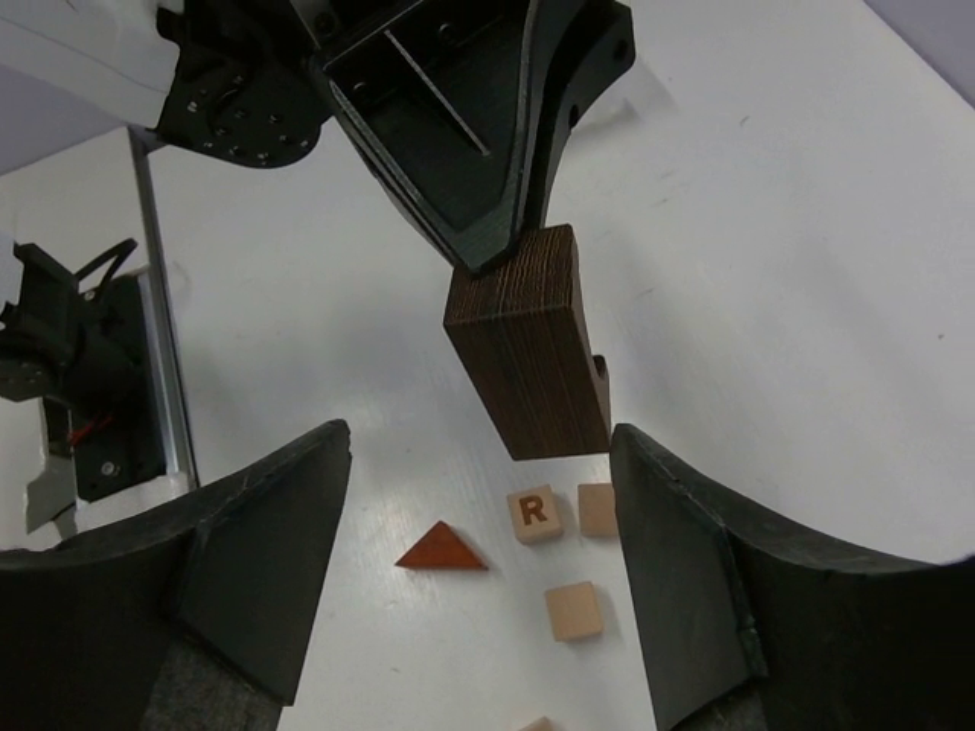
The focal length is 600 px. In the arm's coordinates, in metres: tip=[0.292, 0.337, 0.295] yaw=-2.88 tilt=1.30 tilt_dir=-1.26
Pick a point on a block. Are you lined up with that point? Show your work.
Block: at (533, 358)
Spot straight below the gripper: (558, 558)
Error right in the image ≈ 0.016 m, after correcting for the viewing angle (in raw pixels, the point is left of the landing spot)
Error up in the image ≈ 0.014 m
Image right, in the arm's axes = (cos(yaw), sin(yaw)) = (cos(-2.88), sin(-2.88)) = (-0.966, -0.259)
Image up, in the arm's axes = (-sin(yaw), cos(yaw)) = (0.259, -0.966)
Move = error right × image right + error up × image up = 0.016 × (-0.966, -0.259) + 0.014 × (0.259, -0.966) = (-0.012, -0.018) m
Goal = tip + move = (0.292, 0.337) + (-0.012, -0.018) = (0.280, 0.319) m
Distance to move = √((-0.012)² + (-0.018)²) = 0.022 m
Lined up (within 0.02 m)? 0.022 ≥ 0.02, so no
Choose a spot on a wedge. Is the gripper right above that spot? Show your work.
Wedge: at (442, 549)
Spot straight below the gripper: (558, 558)
Error right in the image ≈ -0.073 m
Error up in the image ≈ 0.004 m
Image right, in the arm's axes = (cos(yaw), sin(yaw)) = (cos(-2.88), sin(-2.88)) = (-0.966, -0.259)
Image up, in the arm's axes = (-sin(yaw), cos(yaw)) = (0.259, -0.966)
Move = error right × image right + error up × image up = -0.073 × (-0.966, -0.259) + 0.004 × (0.259, -0.966) = (0.072, 0.015) m
Goal = tip + move = (0.292, 0.337) + (0.072, 0.015) = (0.364, 0.352) m
Distance to move = √(0.072² + 0.015²) = 0.074 m
Lined up (within 0.02 m)? 0.074 ≥ 0.02, so no
